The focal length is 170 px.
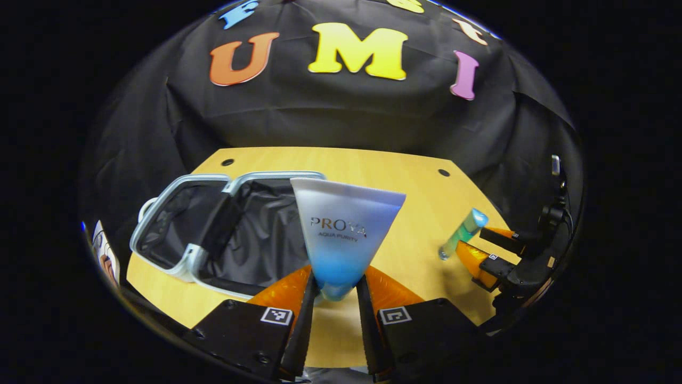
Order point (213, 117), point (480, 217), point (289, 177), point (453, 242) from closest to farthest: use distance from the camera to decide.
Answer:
1. point (480, 217)
2. point (453, 242)
3. point (289, 177)
4. point (213, 117)

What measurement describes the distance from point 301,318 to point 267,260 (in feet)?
0.781

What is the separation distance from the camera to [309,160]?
1.883ft

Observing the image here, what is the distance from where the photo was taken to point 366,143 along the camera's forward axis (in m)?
0.636

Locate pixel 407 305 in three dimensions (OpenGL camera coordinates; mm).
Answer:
(37, -67, -69)

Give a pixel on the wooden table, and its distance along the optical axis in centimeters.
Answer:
(383, 170), 54.2 centimeters

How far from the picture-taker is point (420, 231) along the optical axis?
34.8 cm

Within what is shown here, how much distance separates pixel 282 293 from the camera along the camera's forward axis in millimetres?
91

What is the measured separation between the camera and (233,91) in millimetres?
444

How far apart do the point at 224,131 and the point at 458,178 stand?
0.988 meters

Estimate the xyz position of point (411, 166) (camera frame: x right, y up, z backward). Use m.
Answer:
(0.266, 0.121, -0.583)

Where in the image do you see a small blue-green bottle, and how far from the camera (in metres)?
[462,233], 0.233 metres

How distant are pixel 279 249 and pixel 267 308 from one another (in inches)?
9.41

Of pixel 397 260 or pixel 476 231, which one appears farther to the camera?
pixel 397 260

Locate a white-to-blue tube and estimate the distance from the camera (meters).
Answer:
(343, 234), 0.085 meters

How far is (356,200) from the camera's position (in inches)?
3.06

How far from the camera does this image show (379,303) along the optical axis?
80 mm

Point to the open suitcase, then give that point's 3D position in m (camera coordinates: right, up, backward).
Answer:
(213,234), at (-0.244, -0.086, -0.256)

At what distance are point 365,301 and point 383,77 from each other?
0.663 metres

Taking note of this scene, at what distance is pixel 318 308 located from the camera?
0.212 meters

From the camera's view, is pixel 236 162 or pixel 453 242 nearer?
pixel 453 242
